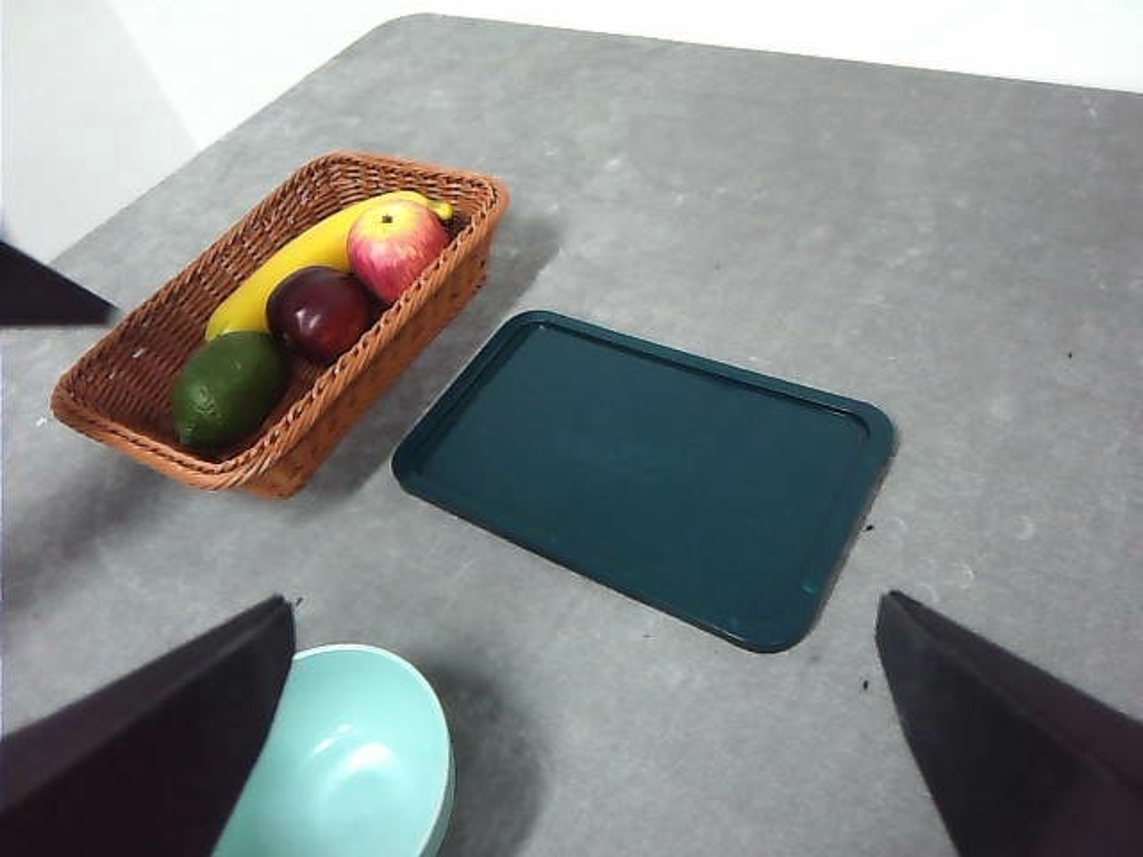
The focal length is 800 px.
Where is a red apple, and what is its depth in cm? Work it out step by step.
Position in the image: (397, 247)
Edges: (358, 276), (429, 208)
Span in the image = sqrt((429 - 358)^2 + (276 - 208)^2) = 98 px
Actual span: about 6.7 cm
Distance from the camera = focal length * actual span / span in the image = 800 * 6.7 / 98 = 54.7 cm
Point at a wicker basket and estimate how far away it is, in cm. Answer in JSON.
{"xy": [125, 399], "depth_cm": 54.6}
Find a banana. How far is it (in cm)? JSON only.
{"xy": [308, 263], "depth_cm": 57.8}
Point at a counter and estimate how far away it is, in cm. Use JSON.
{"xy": [1001, 288], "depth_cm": 51.0}
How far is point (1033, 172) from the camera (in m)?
0.58
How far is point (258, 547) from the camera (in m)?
0.48
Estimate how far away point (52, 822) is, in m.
0.07
